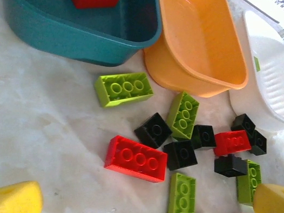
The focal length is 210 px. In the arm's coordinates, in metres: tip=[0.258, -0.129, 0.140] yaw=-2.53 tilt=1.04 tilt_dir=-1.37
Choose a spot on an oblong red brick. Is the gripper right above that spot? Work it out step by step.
Oblong red brick: at (136, 158)
Spot straight below the gripper: (67, 206)
Gap right in the image: about 0.059 m
Gap up in the image: about 0.048 m
Image right, in the arm's axes = (cos(yaw), sin(yaw)) = (cos(-2.53), sin(-2.53)) = (-0.819, -0.574)
Image up, in the arm's axes = (-sin(yaw), cos(yaw)) = (0.574, -0.819)
Move = gap right * image right + gap up * image up = 0.059 * (-0.819, -0.574) + 0.048 * (0.574, -0.819) = (-0.021, -0.073) m
Goal = tip + move = (0.258, -0.129) + (-0.021, -0.073) = (0.237, -0.202) m
Length of the move = sqrt((-0.021)^2 + (-0.073)^2) = 0.076 m
Lined up (within 0.02 m)? 0.076 >= 0.02, so no
